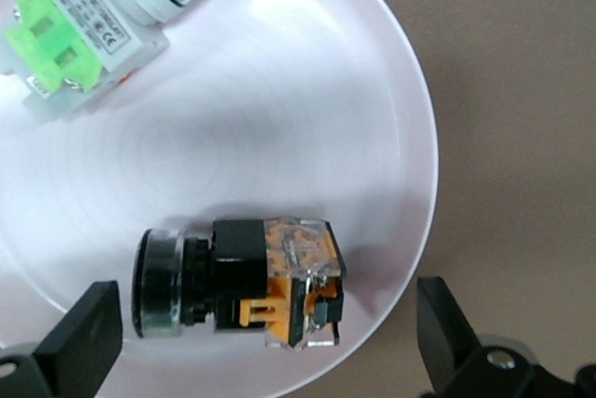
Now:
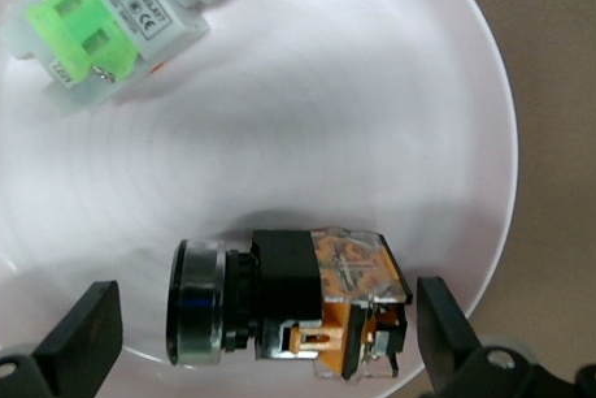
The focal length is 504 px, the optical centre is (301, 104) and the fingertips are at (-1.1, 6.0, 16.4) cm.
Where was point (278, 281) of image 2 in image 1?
[229, 261]
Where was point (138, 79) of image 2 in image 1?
[107, 90]
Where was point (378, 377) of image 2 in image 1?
[322, 345]
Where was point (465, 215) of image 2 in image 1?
[400, 201]
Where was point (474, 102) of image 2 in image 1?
[401, 101]
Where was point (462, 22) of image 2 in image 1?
[385, 32]
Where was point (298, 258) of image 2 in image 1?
[248, 241]
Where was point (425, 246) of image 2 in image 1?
[368, 230]
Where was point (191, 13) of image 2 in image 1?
[150, 31]
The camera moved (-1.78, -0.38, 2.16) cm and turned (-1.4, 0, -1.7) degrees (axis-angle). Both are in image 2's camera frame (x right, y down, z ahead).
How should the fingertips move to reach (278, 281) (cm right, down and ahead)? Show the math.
Match in image 1: (229, 261)
Lens distortion: small
Without the rotation = (229, 261) rotated by (1.4, 0, 1.7) degrees = (225, 245)
Disparity in x = 225 − 278 = -53 px
Pixels from centre = 225 − 301 = -76 px
Depth = (focal length × move right − pixels from centre × move ahead) / disparity = (504 × (-1.78) − (-76) × 2.16) / (-53) = (-897.12 − (-164.16)) / (-53) = -732.96 / (-53) = 13.8 cm
Right of the camera = (x − centre x) × depth / focal length = (278 − 301) × 13.8 / 504 = -0.6 cm
Down from the camera = (y − centre y) × depth / focal length = (281 − 104) × 13.8 / 504 = 4.8 cm
From the fingertips = (right, down, depth) − fingertips = (-0.6, 4.8, 13.8) − (-1.1, 6.0, 16.4) = (0.5, -1.2, -2.6) cm
Is that point where the fingertips would close? maybe
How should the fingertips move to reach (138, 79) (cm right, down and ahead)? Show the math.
Match in image 1: (107, 90)
Lens distortion: small
Without the rotation = (107, 90) rotated by (1.4, 0, 1.7) degrees = (107, 72)
Disparity in x = 107 − 138 = -31 px
Pixels from centre = 107 − 301 = -194 px
Depth = (focal length × move right − pixels from centre × move ahead) / disparity = (504 × (-1.78) − (-194) × 2.16) / (-31) = (-897.12 − (-419.04)) / (-31) = -478.08 / (-31) = 15.4 cm
Right of the camera = (x − centre x) × depth / focal length = (138 − 301) × 15.4 / 504 = -5.0 cm
Down from the camera = (y − centre y) × depth / focal length = (79 − 104) × 15.4 / 504 = -0.8 cm
From the fingertips = (right, down, depth) − fingertips = (-5.0, -0.8, 15.4) − (-1.1, 6.0, 16.4) = (-3.9, -6.8, -1.0) cm
Is that point where the fingertips would close? no
